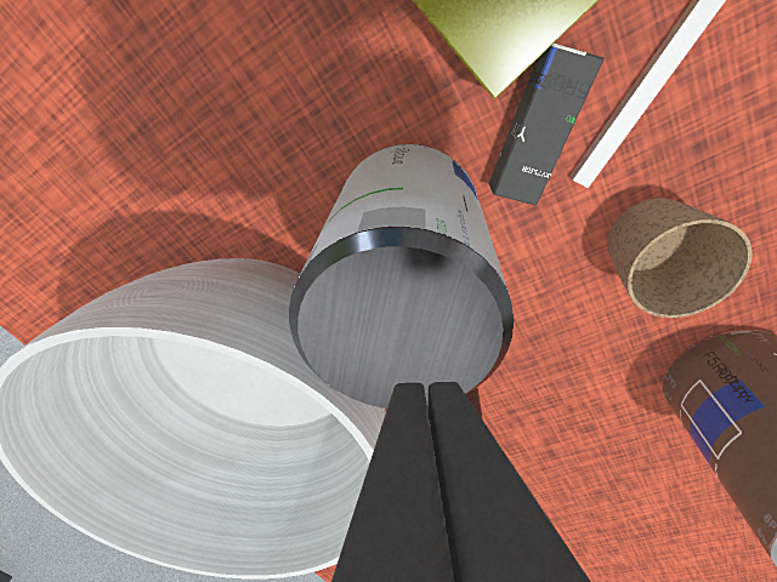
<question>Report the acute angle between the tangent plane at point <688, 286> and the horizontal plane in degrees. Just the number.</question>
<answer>84</answer>
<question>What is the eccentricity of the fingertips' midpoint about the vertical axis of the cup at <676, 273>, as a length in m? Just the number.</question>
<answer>0.123</answer>
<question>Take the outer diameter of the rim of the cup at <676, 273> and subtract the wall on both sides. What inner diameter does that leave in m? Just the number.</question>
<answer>0.048</answer>
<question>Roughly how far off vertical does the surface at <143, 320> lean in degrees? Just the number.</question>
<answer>1</answer>
